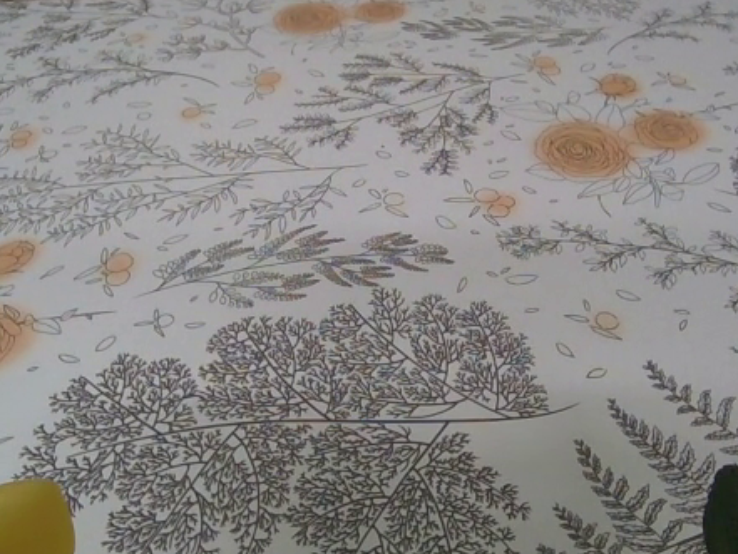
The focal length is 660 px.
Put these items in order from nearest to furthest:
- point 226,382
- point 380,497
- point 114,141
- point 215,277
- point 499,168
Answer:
point 380,497 → point 226,382 → point 215,277 → point 499,168 → point 114,141

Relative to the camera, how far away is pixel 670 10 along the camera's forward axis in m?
0.354

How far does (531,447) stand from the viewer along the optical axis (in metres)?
0.187

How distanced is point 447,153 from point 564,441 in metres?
0.137

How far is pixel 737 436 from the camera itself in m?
0.185

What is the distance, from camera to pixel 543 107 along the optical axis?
29.7 cm

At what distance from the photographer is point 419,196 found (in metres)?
0.261

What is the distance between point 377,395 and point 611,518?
2.90 inches

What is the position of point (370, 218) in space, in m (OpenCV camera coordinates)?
(0.001, -0.023, 0.254)

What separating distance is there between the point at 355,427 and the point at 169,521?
0.056 m

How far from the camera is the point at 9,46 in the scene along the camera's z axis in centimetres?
36.3

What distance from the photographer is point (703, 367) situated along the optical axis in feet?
0.661

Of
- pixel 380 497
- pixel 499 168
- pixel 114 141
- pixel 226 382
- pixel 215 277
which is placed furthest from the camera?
pixel 114 141

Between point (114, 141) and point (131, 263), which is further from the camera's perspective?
point (114, 141)

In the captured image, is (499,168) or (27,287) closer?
(27,287)

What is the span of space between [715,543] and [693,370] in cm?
12.0

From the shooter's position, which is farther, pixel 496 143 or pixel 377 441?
pixel 496 143

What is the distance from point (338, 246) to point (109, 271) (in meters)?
0.085

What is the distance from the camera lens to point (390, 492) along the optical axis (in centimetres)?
18.1

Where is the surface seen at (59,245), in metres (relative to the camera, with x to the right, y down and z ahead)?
(-0.119, -0.012, 0.254)

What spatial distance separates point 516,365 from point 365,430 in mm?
52

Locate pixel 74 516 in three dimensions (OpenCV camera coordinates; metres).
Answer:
(-0.080, 0.065, 0.182)

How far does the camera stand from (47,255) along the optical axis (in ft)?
0.823
